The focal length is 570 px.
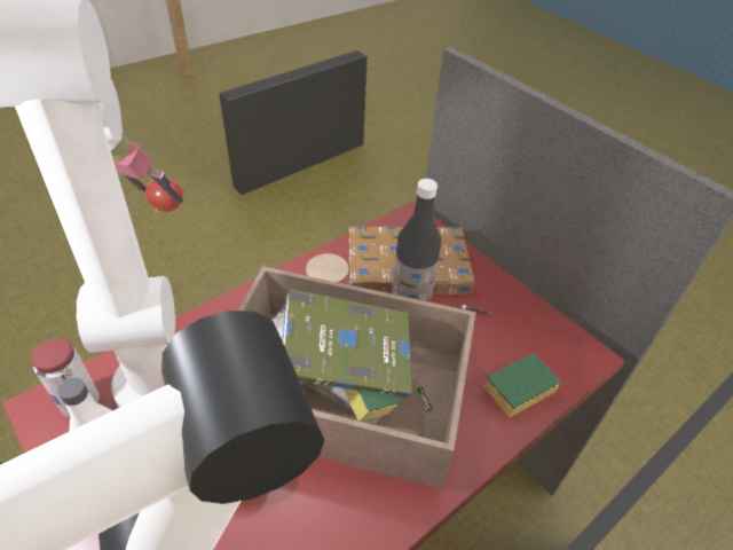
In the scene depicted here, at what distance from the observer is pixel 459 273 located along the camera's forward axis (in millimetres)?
1145

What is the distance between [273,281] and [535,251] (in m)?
0.543

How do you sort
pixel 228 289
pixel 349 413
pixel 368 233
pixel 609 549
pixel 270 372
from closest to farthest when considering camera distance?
1. pixel 270 372
2. pixel 349 413
3. pixel 368 233
4. pixel 609 549
5. pixel 228 289

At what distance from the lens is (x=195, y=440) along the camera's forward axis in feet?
1.305

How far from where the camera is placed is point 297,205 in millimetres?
2335

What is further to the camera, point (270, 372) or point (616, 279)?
point (616, 279)

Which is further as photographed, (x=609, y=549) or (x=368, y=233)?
(x=609, y=549)

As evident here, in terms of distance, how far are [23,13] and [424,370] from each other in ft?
2.498

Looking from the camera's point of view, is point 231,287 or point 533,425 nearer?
point 533,425

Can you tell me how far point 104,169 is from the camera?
25.91 inches

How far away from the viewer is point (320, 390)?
3.102 ft

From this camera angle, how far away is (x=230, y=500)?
0.440m

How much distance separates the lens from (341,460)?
88.1 centimetres

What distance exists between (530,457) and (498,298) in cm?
60.2

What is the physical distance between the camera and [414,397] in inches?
38.33

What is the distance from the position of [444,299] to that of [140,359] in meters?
0.577

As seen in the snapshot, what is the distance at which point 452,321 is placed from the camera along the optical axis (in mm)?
976

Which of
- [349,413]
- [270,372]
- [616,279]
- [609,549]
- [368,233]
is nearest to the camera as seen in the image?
[270,372]

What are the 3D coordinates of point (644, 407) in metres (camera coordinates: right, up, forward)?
(0.840, -0.400, 1.728)

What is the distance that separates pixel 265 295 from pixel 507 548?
92.4 centimetres

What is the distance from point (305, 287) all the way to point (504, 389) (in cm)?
38.4

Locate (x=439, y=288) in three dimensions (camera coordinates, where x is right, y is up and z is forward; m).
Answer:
(0.144, -0.026, 1.134)

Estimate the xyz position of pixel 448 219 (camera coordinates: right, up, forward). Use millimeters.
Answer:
(195, 132, 1361)
